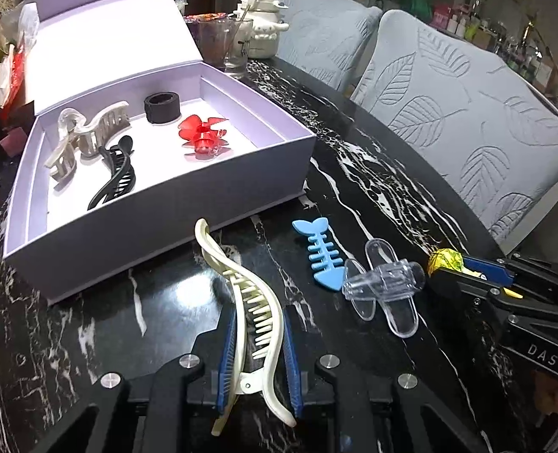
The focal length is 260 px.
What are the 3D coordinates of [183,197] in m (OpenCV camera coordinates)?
(-0.056, -0.017, 0.145)

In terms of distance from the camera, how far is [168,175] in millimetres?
210

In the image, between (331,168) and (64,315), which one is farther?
(331,168)

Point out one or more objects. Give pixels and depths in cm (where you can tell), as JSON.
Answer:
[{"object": "black clip", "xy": [116, 178], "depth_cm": 17.3}, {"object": "clear plastic clip", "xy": [385, 292]}, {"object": "red clip", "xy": [203, 135], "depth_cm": 22.0}, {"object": "long cream hair clip", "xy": [245, 309], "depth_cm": 12.0}, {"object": "black ring", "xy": [161, 106]}, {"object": "open lilac box", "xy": [181, 194], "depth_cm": 14.3}]

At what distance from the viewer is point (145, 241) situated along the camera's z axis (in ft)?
0.486

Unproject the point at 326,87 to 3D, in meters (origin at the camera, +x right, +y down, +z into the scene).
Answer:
(0.088, -0.249, 0.413)

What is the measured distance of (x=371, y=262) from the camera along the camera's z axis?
18.6cm

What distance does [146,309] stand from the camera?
0.139m

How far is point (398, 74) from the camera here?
394 millimetres

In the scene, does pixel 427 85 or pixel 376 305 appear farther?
pixel 427 85

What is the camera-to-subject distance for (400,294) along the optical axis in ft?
0.520

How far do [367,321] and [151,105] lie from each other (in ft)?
0.977

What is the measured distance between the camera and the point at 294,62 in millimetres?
697

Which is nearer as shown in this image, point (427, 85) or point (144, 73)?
point (144, 73)

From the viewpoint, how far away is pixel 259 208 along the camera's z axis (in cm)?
19.7

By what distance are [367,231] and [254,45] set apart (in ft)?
1.517

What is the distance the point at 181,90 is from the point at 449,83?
44.1 cm

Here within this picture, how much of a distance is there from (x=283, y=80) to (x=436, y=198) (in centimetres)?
31.6
